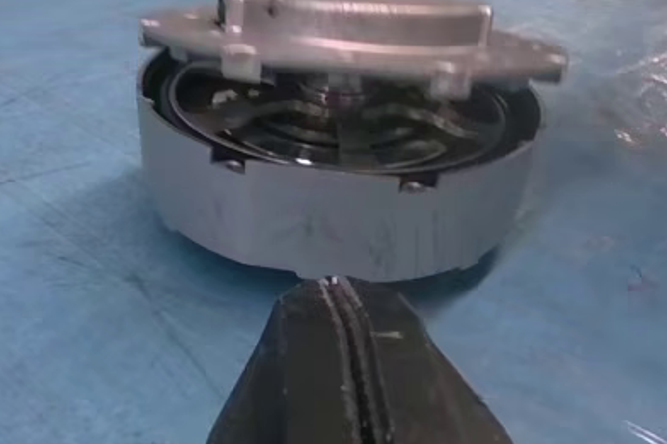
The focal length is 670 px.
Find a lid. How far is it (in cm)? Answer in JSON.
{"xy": [354, 28], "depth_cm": 11.9}
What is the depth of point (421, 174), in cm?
12.5
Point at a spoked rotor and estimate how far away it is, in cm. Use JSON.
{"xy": [329, 138], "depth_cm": 13.2}
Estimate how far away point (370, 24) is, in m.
0.12
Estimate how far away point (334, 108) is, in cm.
13.3
